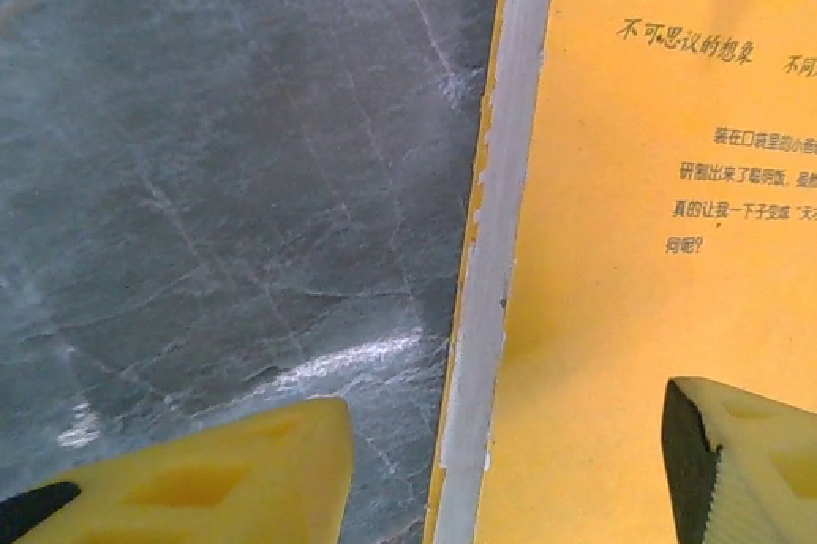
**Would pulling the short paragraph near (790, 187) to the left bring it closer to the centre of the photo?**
yes

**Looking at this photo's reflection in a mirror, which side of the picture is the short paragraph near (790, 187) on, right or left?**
left

